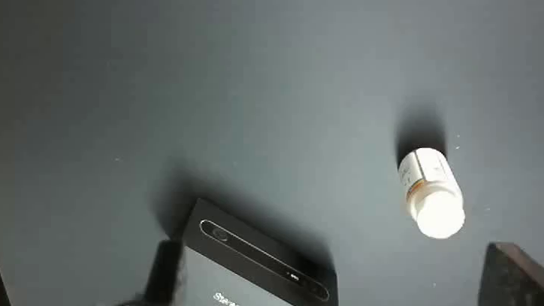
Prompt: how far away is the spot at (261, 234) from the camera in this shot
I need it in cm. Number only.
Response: 65.8

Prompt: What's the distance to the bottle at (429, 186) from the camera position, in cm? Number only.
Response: 53.0

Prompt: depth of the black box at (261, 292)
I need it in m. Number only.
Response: 0.584

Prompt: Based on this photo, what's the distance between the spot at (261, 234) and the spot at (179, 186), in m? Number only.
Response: 0.113

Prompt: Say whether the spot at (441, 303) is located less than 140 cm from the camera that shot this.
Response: Yep

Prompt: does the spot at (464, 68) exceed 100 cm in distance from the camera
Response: Nope

